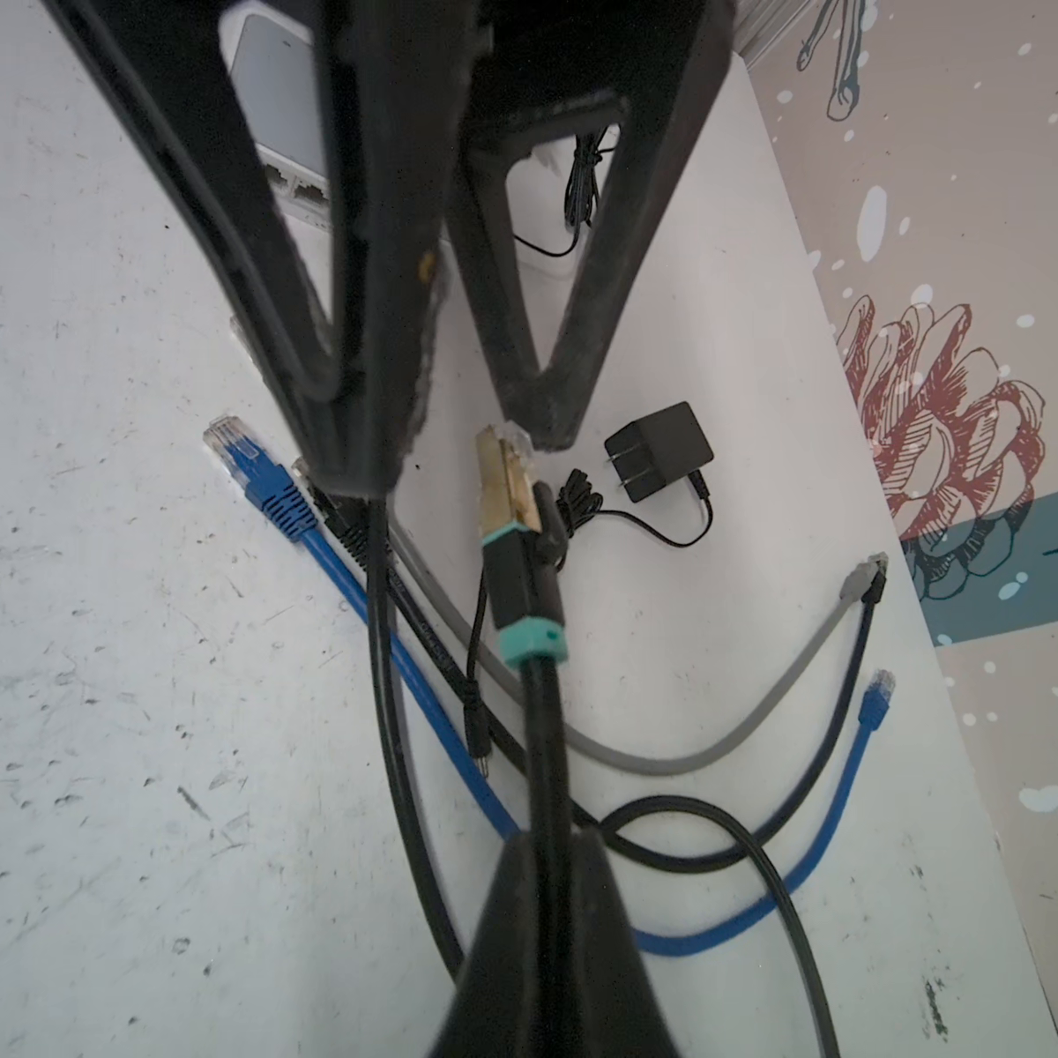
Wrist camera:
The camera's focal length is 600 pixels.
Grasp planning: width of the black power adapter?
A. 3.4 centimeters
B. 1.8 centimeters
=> A. 3.4 centimeters
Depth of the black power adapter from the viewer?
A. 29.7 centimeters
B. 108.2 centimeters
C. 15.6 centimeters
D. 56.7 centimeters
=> A. 29.7 centimeters
